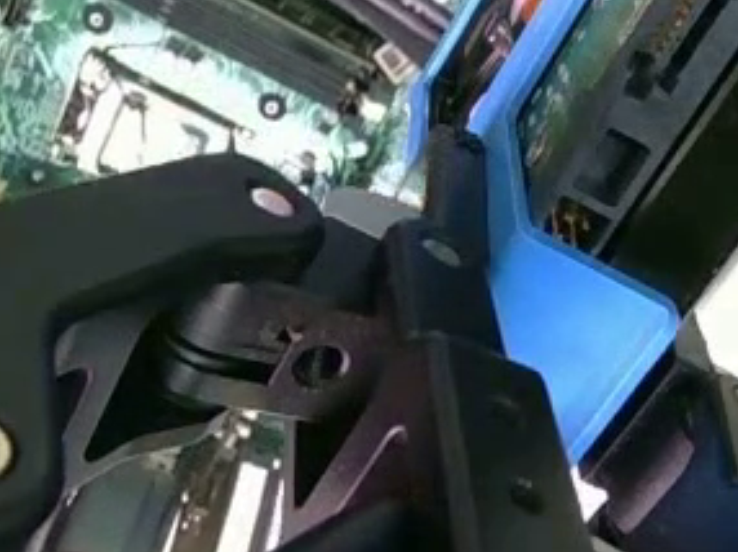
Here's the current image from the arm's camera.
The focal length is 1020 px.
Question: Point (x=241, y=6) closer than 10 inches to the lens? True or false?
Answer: false

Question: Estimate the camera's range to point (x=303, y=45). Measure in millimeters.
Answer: 396 millimeters

